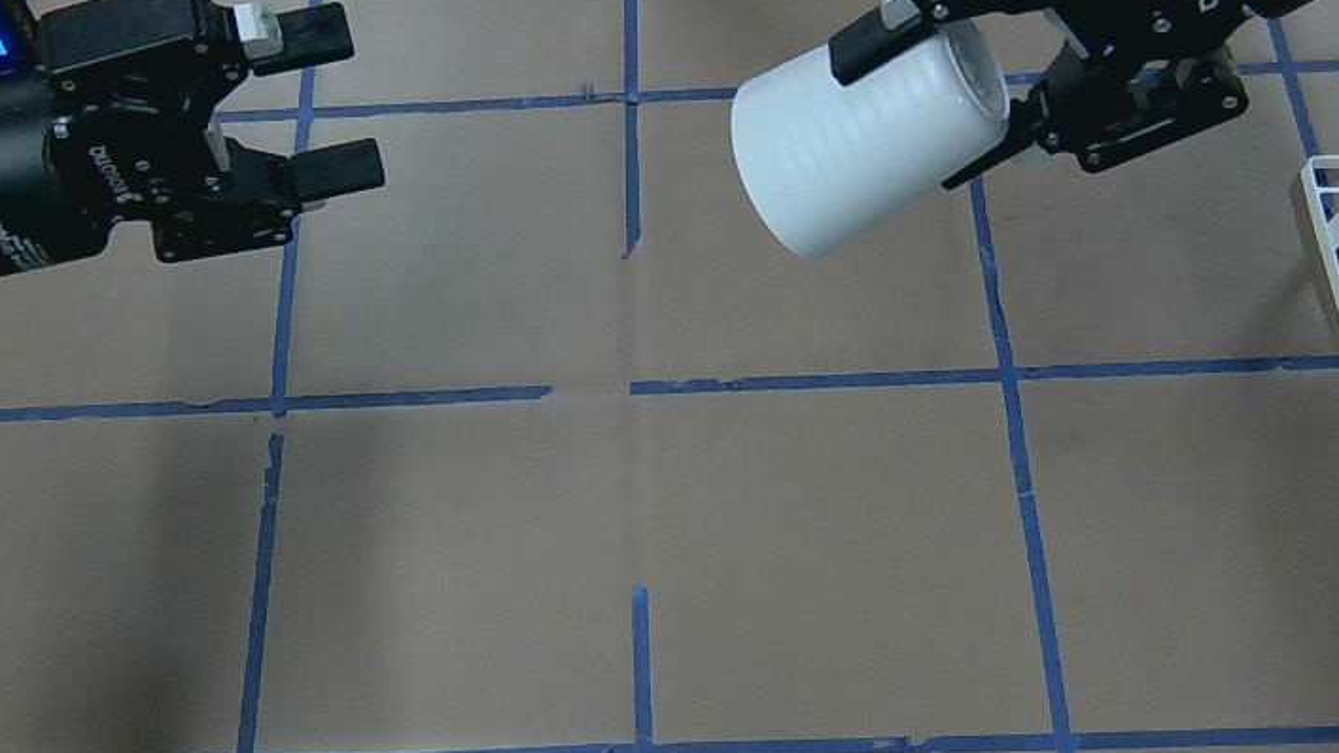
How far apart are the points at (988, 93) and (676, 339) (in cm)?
43.3
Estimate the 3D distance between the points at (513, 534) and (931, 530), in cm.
26.4
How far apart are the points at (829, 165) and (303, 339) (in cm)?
52.6
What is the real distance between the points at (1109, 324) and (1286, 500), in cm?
15.5
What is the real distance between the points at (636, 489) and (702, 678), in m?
0.131
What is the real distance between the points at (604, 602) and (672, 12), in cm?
46.8
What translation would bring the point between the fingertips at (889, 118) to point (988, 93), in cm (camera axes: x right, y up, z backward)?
3.3, 0.6, 1.3
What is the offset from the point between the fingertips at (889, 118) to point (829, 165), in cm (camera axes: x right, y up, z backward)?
-2.6, -2.1, 2.0
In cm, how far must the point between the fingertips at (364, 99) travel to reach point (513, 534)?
37.4
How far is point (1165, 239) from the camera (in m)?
0.906
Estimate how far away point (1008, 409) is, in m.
0.865
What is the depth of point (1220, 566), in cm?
81.2
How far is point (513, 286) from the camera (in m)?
0.919
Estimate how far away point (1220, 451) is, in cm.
84.0
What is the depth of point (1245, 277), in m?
0.895
